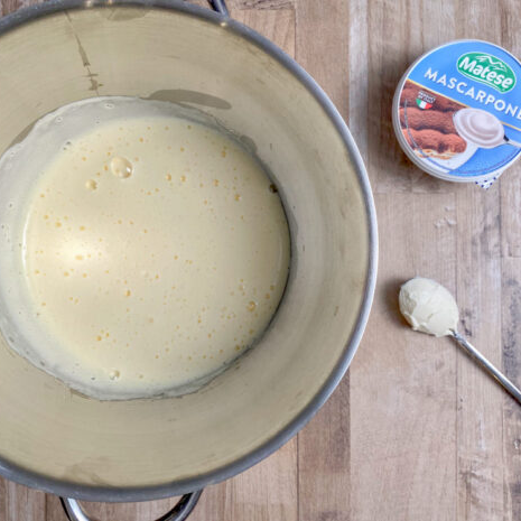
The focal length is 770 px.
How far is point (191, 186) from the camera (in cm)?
44.3
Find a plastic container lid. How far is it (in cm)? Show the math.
Position in the image: (465, 111)
Edges: (412, 161), (518, 61)
Size in pixels = √((518 − 412)² + (161 − 61)²) = 146 px
Actual size ≈ 9.6 cm
Distance = focal length × actual size ÷ size in pixels = 770 × 9.6 ÷ 146 = 50.6 cm
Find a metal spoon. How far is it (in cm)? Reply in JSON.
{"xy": [443, 322], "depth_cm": 50.1}
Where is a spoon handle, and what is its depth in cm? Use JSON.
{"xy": [513, 390], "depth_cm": 51.7}
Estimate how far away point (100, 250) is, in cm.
44.7
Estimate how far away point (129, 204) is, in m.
0.44
